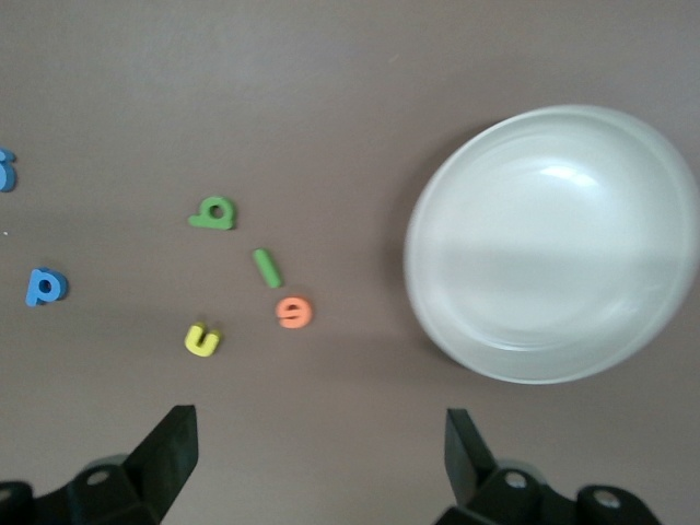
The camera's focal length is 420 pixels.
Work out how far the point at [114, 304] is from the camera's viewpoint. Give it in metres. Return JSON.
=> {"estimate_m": 0.346}
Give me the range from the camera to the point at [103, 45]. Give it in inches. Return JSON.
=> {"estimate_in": 11.8}
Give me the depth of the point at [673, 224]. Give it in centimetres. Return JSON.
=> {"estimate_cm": 29.5}
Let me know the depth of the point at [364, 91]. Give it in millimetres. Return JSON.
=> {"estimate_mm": 296}
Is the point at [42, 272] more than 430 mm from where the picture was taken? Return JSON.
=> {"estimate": false}
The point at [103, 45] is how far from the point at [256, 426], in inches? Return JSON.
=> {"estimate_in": 12.6}
